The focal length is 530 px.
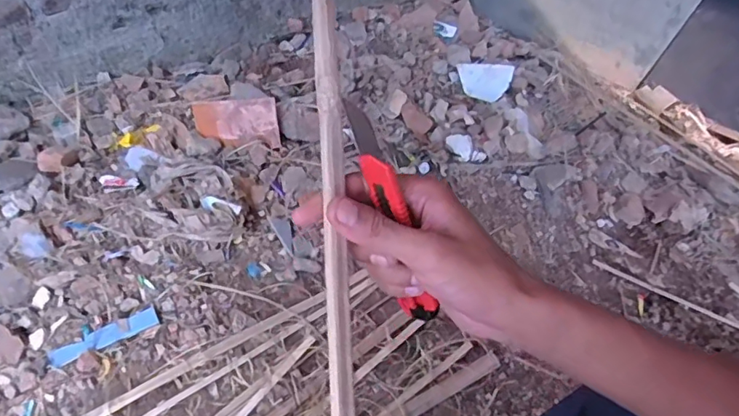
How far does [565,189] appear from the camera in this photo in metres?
1.245

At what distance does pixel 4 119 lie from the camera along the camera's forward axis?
1272 millimetres

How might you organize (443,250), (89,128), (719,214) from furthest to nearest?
(89,128)
(719,214)
(443,250)

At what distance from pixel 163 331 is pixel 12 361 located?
25.6cm

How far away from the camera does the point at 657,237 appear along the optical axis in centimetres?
118.8

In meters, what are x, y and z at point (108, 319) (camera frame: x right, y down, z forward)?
(-0.504, 0.216, 1.026)

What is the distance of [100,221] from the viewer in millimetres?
1103

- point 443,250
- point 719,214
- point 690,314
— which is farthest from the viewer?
point 719,214

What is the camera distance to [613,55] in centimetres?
143.1

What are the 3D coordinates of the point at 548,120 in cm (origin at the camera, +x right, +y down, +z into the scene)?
(46.2, -22.7, 137.4)

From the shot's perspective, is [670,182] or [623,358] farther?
[670,182]

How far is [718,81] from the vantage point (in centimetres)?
127.7

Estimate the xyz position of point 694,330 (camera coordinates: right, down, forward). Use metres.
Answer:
(0.636, 0.240, 1.041)

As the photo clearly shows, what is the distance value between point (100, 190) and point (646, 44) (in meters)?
1.381

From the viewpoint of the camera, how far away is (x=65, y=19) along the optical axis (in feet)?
4.269

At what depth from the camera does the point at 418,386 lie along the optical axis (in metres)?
0.939

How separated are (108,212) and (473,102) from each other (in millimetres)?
956

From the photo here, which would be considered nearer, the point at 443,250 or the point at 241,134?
the point at 443,250

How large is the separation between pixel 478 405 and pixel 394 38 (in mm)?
1085

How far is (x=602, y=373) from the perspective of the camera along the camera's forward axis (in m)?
0.340

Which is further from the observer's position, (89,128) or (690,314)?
(89,128)

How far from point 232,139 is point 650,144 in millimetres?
1017

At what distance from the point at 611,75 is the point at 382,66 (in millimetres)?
631
